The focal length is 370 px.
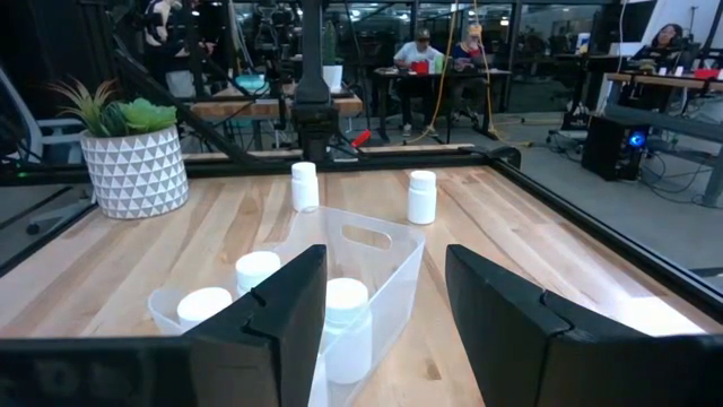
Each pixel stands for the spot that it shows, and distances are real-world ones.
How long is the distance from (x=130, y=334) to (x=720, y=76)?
354.1 cm

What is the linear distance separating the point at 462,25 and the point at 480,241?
12.876 feet

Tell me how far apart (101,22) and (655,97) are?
3.835 m

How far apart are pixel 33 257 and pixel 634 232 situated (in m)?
2.638

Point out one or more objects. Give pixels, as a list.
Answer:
- basket (373, 244)

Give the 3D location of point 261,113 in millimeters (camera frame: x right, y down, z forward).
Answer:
(-433, -400, 1615)

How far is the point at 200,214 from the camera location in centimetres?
57.0

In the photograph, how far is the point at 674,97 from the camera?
9.805 feet

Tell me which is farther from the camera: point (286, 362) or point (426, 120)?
point (426, 120)

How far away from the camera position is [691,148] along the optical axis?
9.909ft

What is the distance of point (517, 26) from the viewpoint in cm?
403.9

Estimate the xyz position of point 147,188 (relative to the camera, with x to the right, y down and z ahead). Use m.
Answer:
(-0.315, -0.024, 0.542)

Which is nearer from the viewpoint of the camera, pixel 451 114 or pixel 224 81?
pixel 224 81

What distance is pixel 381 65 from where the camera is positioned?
154.74 inches

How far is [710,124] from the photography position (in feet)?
8.027

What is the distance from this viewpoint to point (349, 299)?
0.842ft

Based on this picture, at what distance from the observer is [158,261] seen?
0.441 metres
